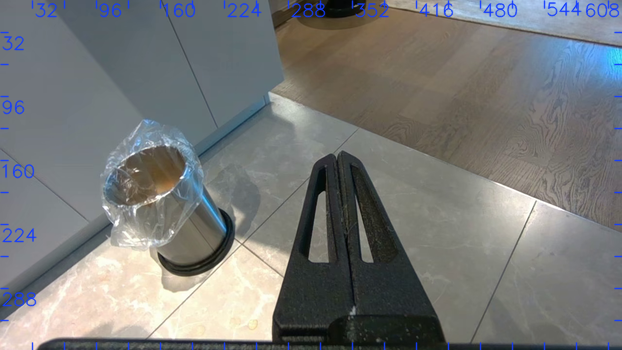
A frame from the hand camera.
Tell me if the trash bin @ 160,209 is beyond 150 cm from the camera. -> No
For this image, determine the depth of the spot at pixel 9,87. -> 63.8 cm
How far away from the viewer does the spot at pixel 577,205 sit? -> 84.3 cm
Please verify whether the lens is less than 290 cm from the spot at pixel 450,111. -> Yes
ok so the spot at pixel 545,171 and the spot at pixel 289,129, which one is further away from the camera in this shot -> The spot at pixel 289,129
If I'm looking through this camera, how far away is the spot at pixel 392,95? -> 125.6 cm
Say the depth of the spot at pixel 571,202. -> 85.2 cm
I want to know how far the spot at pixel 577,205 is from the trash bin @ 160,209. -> 106.5 cm
